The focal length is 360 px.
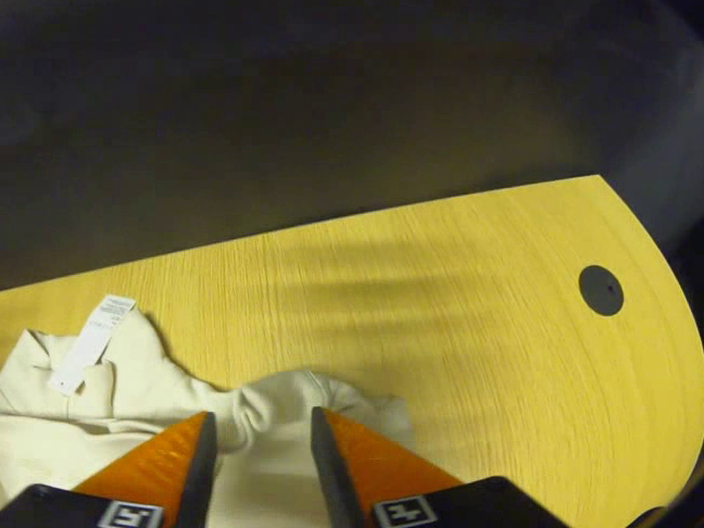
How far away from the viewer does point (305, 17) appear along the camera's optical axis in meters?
0.155

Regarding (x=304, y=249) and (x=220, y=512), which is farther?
(x=304, y=249)

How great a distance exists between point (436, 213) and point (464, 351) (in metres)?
0.156

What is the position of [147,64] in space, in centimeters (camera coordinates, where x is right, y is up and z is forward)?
(-11.0, 13.7, 14.7)

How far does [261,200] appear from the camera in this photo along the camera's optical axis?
0.913ft

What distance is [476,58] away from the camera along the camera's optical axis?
0.673 ft

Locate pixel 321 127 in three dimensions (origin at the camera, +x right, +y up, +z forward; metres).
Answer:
(-0.018, 0.110, 0.232)

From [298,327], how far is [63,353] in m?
0.207

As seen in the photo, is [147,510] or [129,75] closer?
[147,510]

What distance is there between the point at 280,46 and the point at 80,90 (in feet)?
0.422

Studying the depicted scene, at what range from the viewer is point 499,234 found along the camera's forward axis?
32.0 centimetres

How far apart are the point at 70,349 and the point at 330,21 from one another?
0.343 meters

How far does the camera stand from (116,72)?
14.2cm

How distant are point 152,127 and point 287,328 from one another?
0.630 feet

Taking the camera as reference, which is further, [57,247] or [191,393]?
[57,247]

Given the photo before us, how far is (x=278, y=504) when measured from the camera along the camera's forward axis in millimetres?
159

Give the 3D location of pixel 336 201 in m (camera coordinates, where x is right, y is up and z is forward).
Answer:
(-0.013, 0.063, 0.307)

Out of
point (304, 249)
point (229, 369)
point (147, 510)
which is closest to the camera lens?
point (147, 510)

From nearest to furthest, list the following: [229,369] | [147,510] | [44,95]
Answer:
[147,510], [44,95], [229,369]

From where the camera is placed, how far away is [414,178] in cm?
30.8

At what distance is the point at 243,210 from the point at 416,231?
15.7 cm

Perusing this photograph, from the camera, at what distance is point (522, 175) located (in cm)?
34.7

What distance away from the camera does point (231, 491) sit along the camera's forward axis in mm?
161
